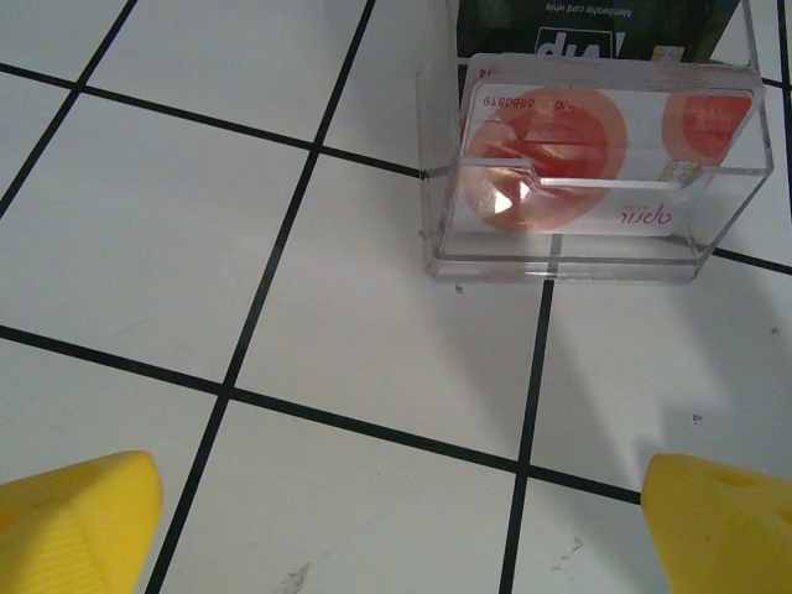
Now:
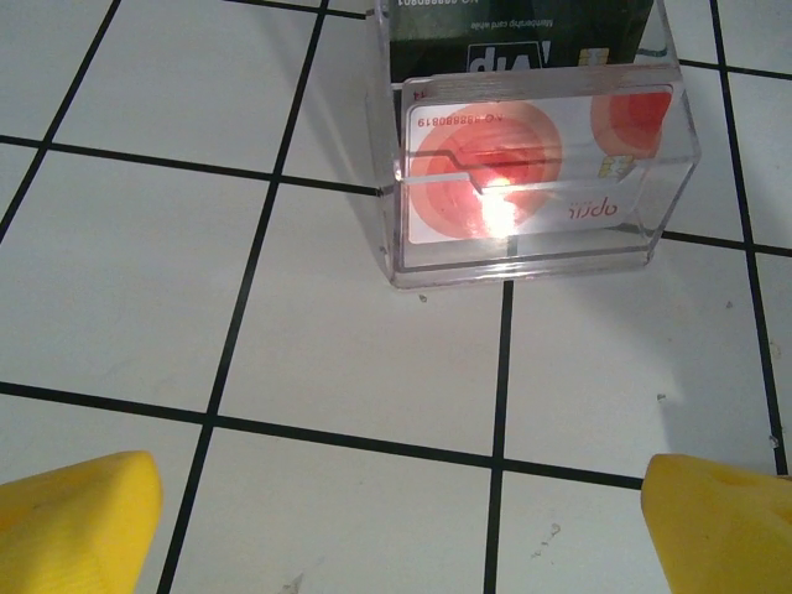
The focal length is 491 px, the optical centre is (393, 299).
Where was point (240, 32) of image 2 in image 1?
out of view
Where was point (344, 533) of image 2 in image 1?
[357, 526]
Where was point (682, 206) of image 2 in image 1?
[738, 222]
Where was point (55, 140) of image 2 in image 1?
[89, 83]
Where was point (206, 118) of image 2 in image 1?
[248, 78]
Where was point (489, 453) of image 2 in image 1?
[515, 457]
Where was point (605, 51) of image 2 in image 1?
[680, 50]
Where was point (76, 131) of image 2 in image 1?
[111, 77]
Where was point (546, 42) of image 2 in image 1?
[620, 34]
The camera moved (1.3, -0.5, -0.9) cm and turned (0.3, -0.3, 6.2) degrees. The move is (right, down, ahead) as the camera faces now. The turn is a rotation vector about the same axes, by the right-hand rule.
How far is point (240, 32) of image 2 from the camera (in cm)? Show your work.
Match in image 1: out of view, so can't triangulate
Depth by eye: about 23.3 cm
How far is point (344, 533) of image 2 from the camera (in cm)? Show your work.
Match in image 1: (357, 526)
Lens distortion: small
With the camera's turn undone = (357, 526) rotated by (-0.3, 0.3, -6.2) degrees = (384, 531)
Disparity in x = 384 - 344 = 40 px
Pixels from centre = 384 - 393 = -9 px
Depth = (focal length * move right - pixels from centre * move ahead) / disparity = (491 * 1.3 - (-9) * (-0.9)) / 40 = (638.3 - 8.1) / 40 = 630.2 / 40 = 15.8 cm
